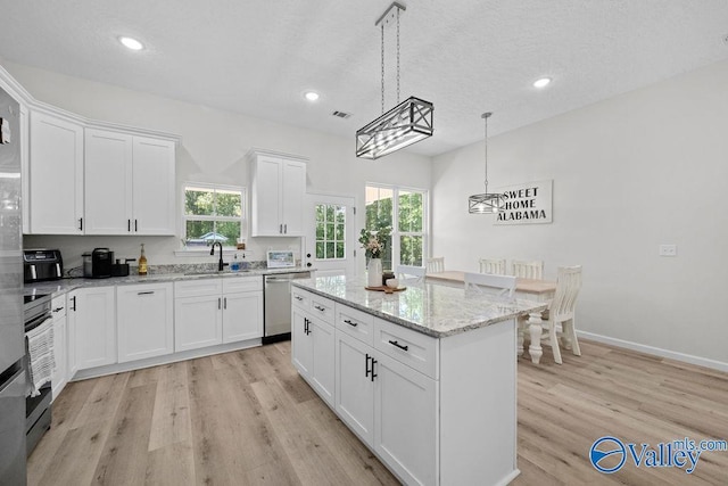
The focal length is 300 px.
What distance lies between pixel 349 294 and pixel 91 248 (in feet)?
10.1

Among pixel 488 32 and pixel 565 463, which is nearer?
pixel 565 463

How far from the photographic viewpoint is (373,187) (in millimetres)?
5520

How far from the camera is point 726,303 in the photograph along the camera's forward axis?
2969 millimetres

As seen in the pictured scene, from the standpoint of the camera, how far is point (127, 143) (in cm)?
321

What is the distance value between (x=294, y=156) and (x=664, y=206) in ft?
14.6

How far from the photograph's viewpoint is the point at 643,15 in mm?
2338

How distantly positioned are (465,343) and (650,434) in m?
1.77

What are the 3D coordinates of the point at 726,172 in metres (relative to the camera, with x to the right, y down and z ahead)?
(3.54, -0.69, 2.95)

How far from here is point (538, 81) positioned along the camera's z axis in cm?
332

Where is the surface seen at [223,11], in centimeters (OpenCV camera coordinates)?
(-107, -176, 230)

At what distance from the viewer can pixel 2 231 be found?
121 centimetres

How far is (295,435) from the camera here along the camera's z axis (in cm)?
205

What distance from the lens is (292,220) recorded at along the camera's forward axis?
4.28 meters

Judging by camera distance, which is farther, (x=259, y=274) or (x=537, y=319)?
(x=259, y=274)

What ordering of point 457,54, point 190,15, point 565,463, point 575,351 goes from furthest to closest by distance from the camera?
point 575,351
point 457,54
point 190,15
point 565,463

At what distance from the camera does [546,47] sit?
271cm

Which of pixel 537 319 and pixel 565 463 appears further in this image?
pixel 537 319

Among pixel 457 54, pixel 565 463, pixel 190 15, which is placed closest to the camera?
pixel 565 463

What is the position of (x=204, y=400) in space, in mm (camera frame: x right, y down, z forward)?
(-1320, 1297, 2494)

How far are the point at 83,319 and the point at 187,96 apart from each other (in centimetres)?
267

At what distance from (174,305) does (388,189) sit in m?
3.91

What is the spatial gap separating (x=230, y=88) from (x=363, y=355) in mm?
3336
